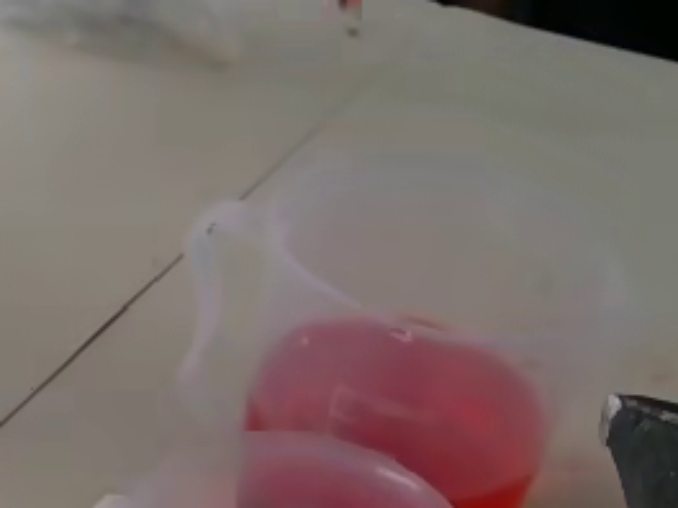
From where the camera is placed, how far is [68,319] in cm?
37.8

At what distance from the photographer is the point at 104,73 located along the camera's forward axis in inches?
22.81

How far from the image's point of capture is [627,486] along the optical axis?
10.2cm

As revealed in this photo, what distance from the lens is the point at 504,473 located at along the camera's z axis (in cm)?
28.1

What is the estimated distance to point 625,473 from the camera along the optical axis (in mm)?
103

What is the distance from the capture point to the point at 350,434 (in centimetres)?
26.6

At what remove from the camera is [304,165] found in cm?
52.5

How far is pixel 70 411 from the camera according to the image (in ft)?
1.097

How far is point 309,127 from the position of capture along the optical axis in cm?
56.6
